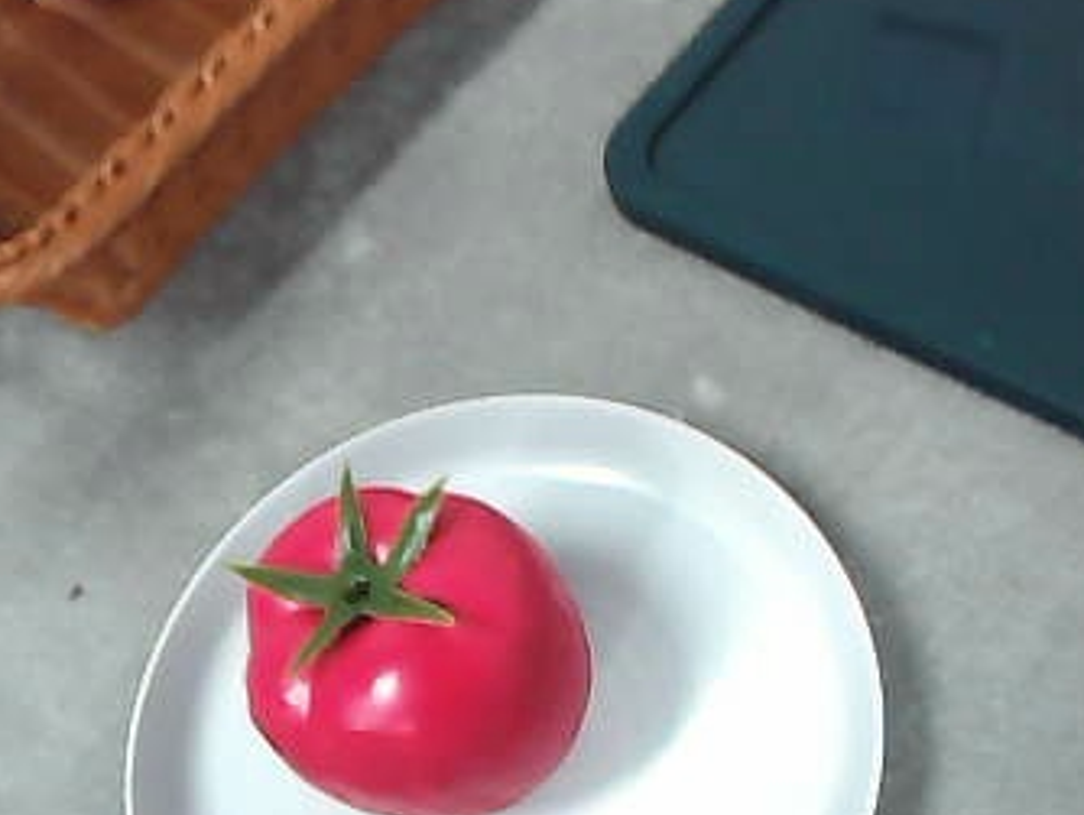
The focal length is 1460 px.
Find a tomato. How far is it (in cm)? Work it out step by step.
Position in the image: (420, 660)
Endpoints: (292, 520), (534, 787)
Span in pixels = √((534 - 292)² + (787 - 520)²) = 360 px
True span ≈ 8.3 cm
Depth = focal length × true span / span in pixels = 1460 × 8.3 / 360 = 33.7 cm
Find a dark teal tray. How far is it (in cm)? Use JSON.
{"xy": [1040, 108], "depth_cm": 39.1}
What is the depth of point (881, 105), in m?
0.407
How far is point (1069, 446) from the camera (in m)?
0.352
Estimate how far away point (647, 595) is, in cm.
36.8
